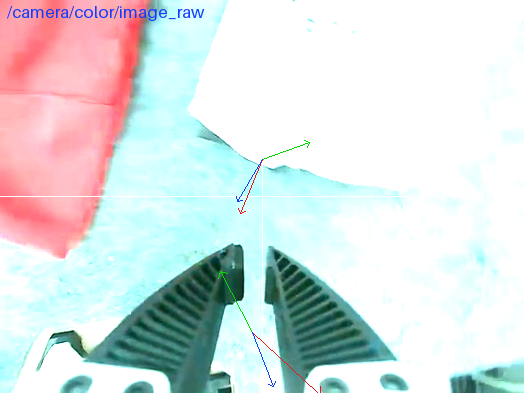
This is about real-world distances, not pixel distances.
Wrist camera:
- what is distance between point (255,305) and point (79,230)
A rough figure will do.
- 13 cm
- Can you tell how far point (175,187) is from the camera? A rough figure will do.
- 25 cm
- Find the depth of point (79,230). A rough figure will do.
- 24 cm
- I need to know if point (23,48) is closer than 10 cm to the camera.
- No
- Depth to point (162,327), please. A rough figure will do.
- 9 cm
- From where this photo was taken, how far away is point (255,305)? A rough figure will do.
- 27 cm
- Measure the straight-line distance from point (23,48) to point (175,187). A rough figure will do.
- 12 cm
